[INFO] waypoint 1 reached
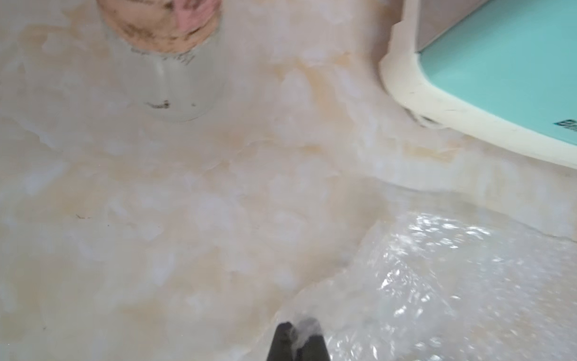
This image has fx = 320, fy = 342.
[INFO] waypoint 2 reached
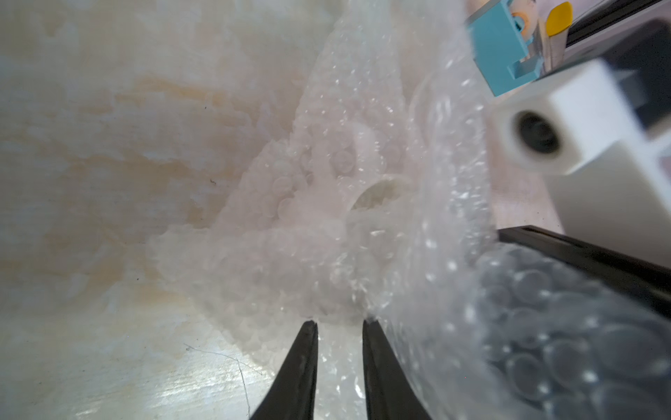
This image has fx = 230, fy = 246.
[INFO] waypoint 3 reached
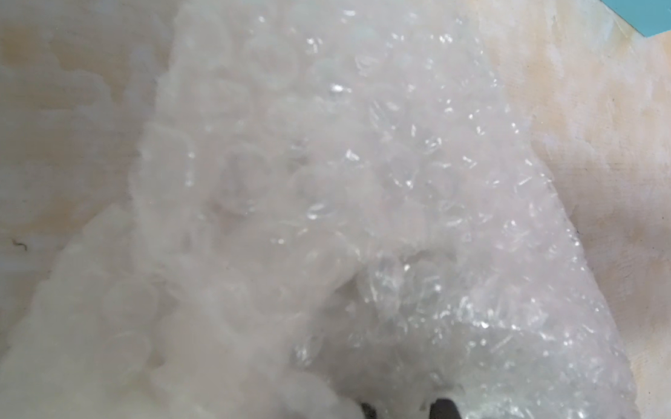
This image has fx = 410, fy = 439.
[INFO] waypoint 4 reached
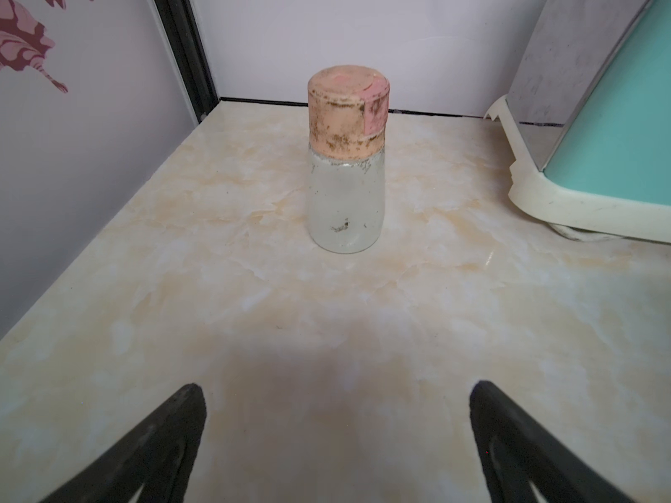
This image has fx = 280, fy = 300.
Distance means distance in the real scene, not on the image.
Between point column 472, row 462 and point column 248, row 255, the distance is 18.5 centimeters.
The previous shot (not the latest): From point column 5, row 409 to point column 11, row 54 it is 9.7 centimeters.
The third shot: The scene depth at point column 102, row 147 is 14.4 centimeters.
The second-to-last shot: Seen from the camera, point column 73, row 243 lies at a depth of 14.1 centimeters.
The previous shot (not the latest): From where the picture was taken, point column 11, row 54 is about 13.5 centimeters away.
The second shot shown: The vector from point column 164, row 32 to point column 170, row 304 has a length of 16.1 centimeters.
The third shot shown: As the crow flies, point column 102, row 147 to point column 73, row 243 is 3.0 centimeters.
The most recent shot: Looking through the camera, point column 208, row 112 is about 40.8 centimeters away.
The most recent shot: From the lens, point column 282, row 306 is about 19.5 centimeters away.
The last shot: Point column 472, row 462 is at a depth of 14.3 centimeters.
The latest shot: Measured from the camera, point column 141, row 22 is 32.1 centimeters away.
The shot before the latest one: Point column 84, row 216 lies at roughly 14.2 centimeters from the camera.
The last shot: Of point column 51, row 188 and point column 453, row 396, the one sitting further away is point column 51, row 188.
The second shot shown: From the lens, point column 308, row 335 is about 8.3 centimeters away.
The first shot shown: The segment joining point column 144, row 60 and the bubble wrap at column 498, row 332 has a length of 29.8 centimeters.
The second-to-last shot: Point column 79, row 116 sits 14.2 centimeters from the camera.
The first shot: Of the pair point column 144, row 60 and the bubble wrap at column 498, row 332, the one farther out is the bubble wrap at column 498, row 332.
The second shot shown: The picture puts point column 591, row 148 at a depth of 7.6 centimeters.
